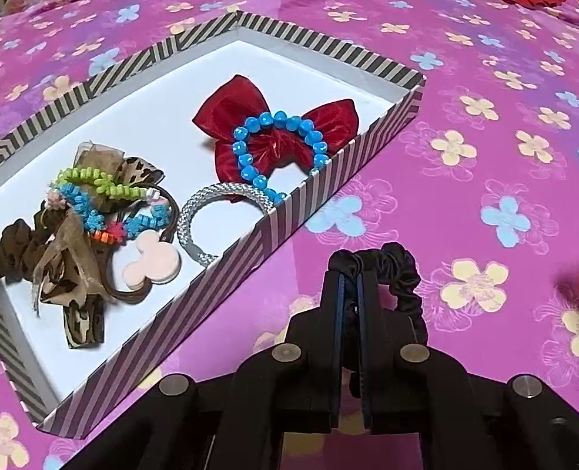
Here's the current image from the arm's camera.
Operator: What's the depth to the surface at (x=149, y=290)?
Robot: The depth is 7.5 in.
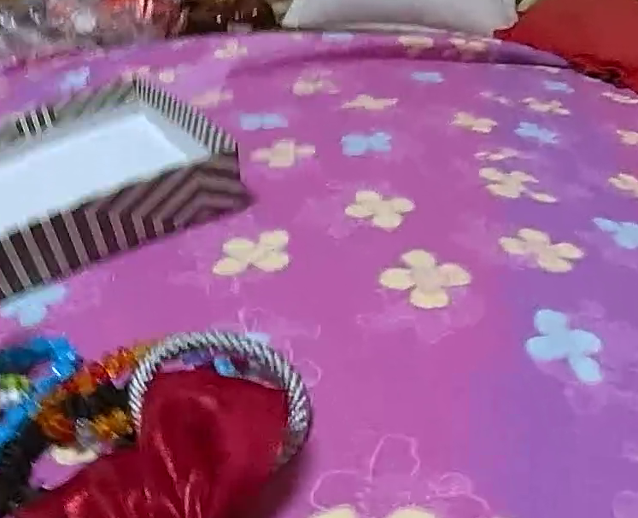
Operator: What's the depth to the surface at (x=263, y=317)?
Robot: The depth is 8.7 in.
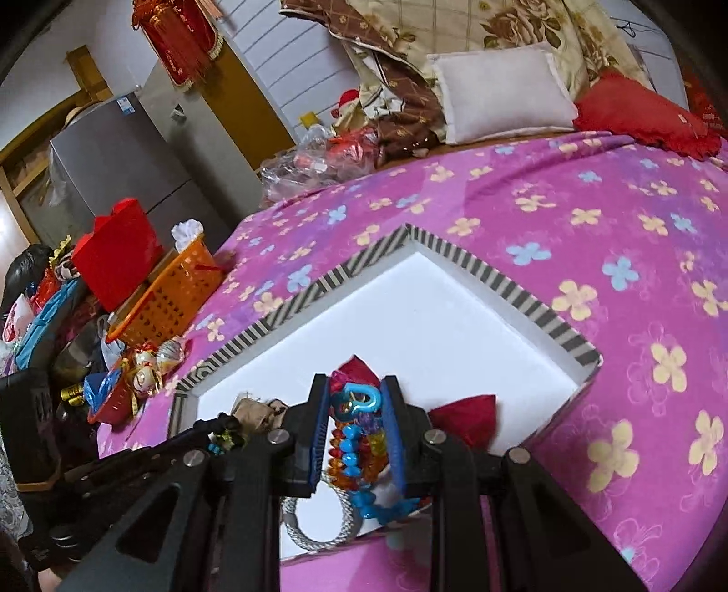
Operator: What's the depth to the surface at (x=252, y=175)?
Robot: The depth is 52.9 in.
